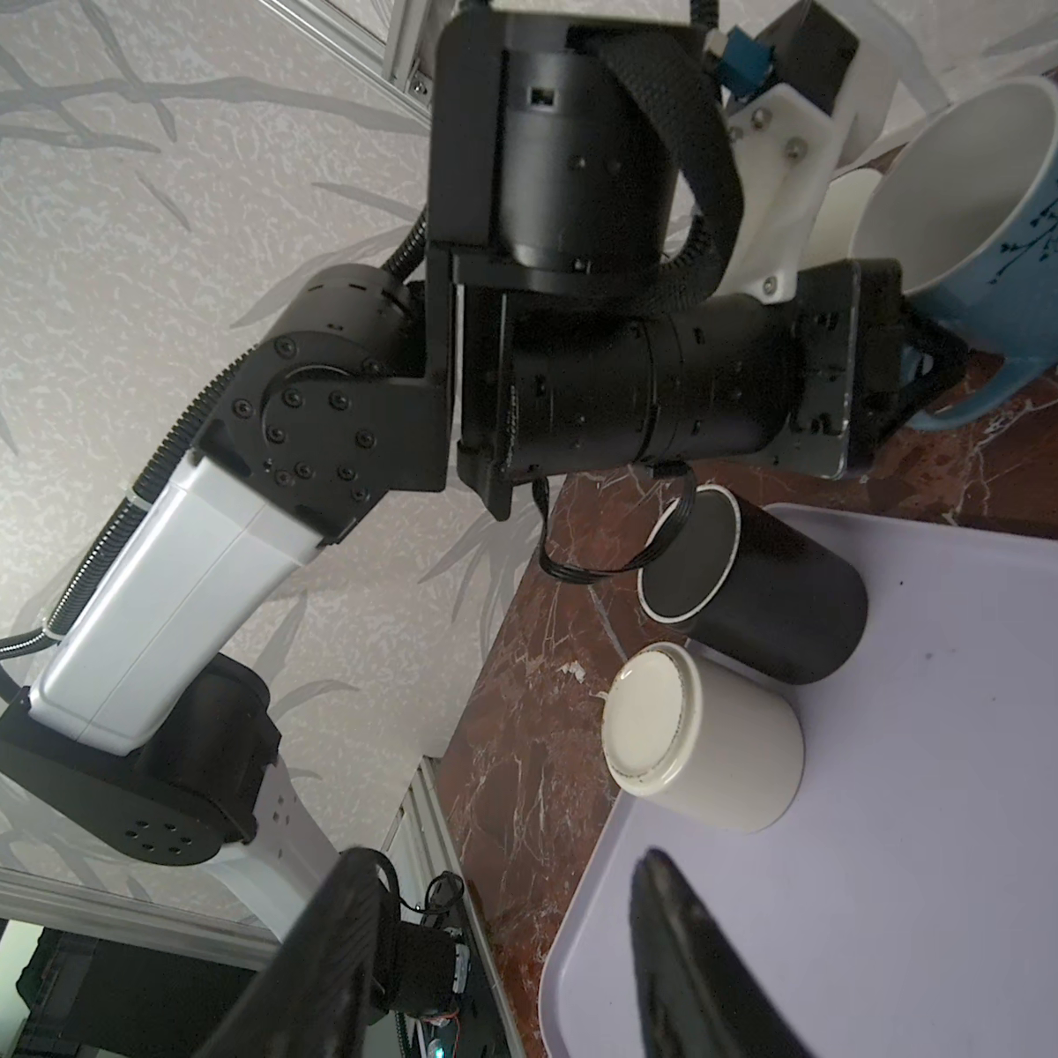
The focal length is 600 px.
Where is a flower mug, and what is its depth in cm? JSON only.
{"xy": [1046, 228], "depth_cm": 21.3}
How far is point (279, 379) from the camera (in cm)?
17.7
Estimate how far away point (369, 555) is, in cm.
79.7
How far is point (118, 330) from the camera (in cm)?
68.2
